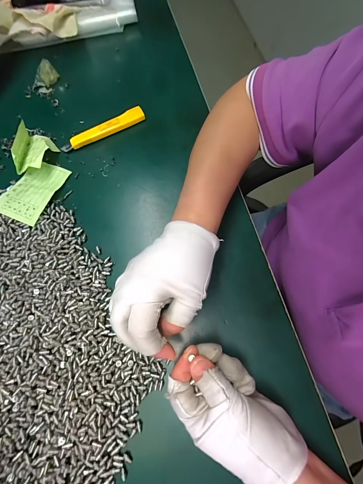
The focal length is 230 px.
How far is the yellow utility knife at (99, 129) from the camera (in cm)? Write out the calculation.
Opposite edges: (61, 150), (143, 112)
Actual size parallel to the image plane ≈ 13.2 cm
Size in pixels = √((143 - 61)² + (150 - 112)²) = 90 px
Depth = focal length · actual size / size in pixels = 230 · 13.2 / 90 = 33.7 cm
